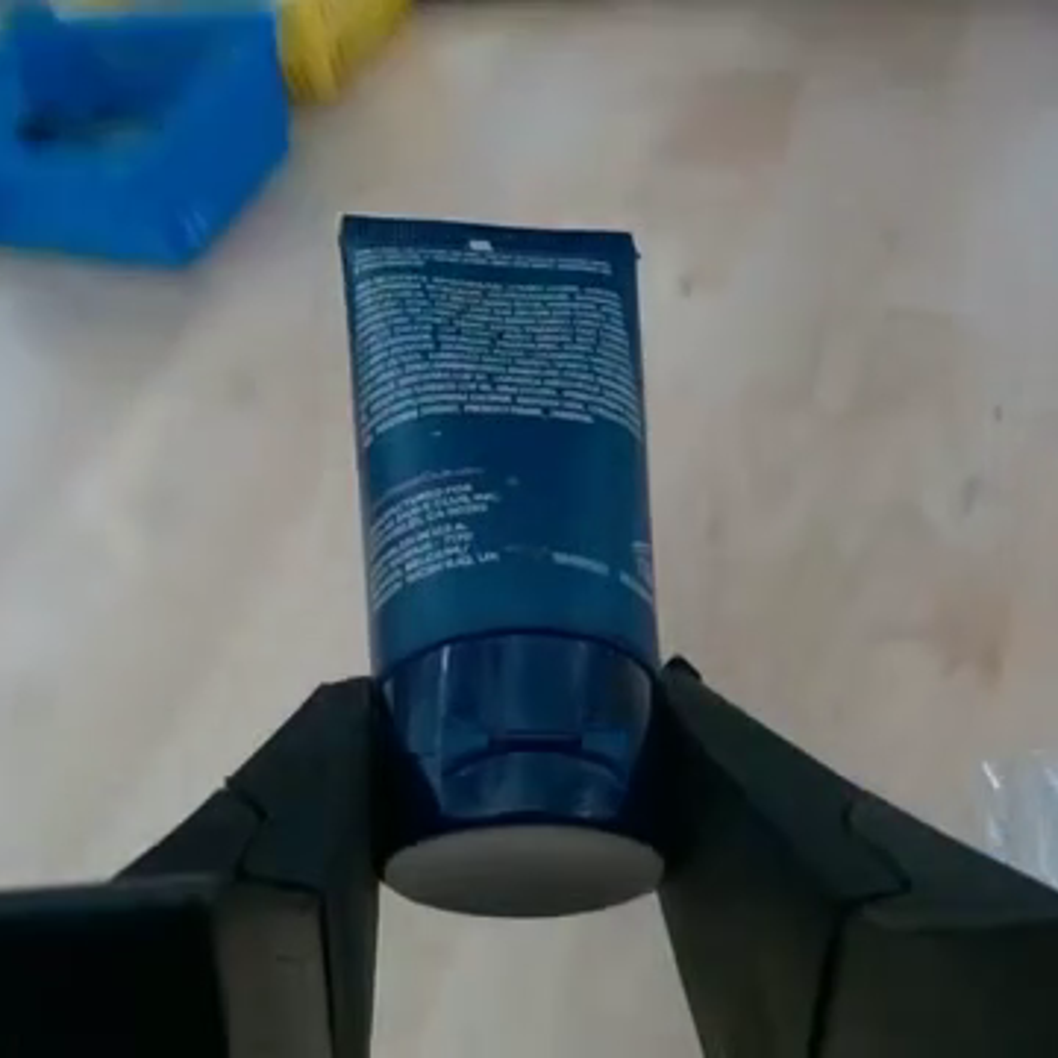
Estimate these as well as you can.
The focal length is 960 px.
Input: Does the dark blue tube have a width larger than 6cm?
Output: no
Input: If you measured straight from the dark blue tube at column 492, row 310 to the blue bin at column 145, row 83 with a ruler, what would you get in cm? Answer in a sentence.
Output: My estimate is 41.4cm.
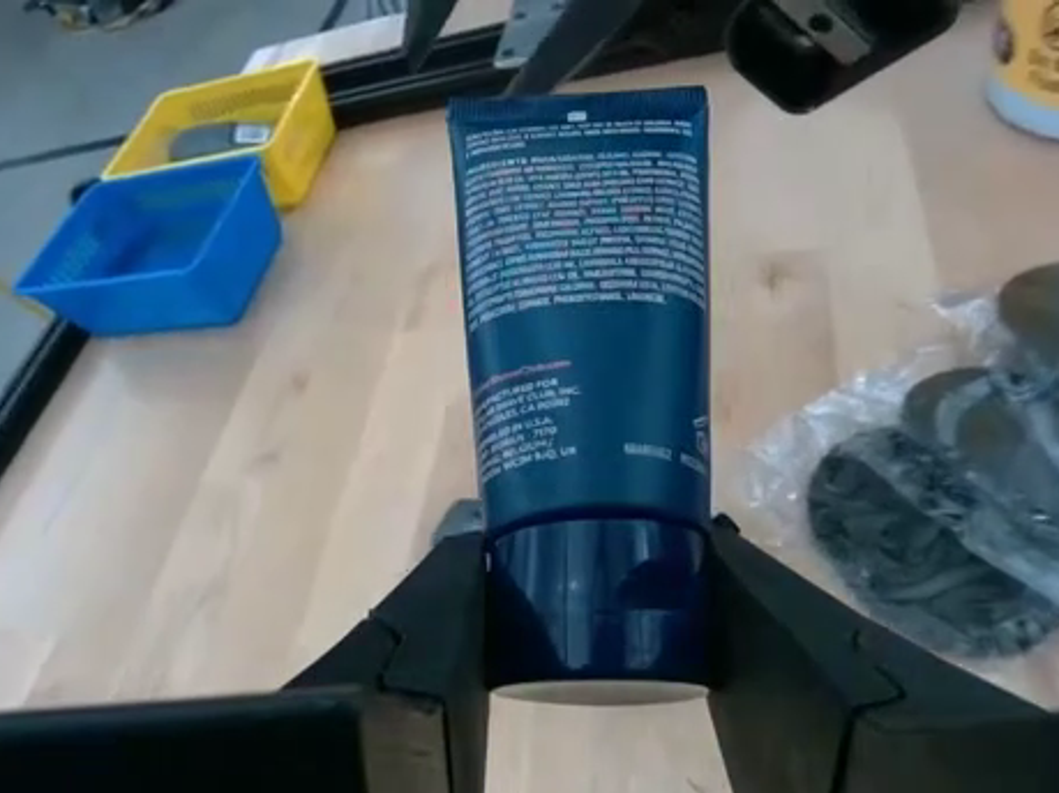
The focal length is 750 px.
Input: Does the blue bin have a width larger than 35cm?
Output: no
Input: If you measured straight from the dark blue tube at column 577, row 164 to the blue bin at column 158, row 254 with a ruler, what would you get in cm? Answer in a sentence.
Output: My estimate is 55.4cm.
